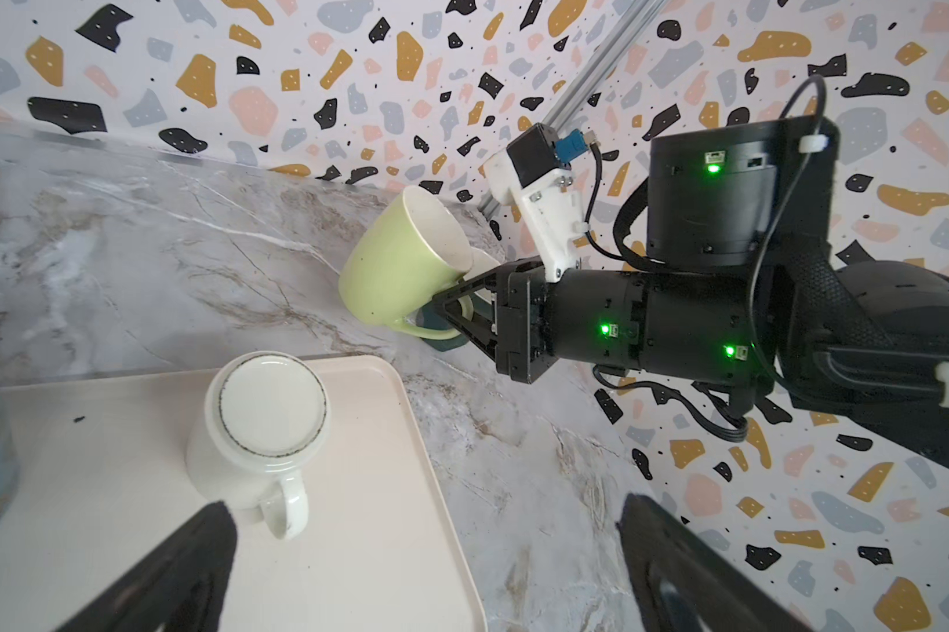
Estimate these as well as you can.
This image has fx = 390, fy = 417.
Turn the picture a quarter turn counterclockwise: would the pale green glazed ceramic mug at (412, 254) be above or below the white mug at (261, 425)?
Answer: Above.
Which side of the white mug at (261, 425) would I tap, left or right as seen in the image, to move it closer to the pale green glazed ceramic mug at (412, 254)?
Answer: Left.
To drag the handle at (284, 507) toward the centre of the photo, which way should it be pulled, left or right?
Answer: Right.
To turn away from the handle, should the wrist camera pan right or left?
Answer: Right.
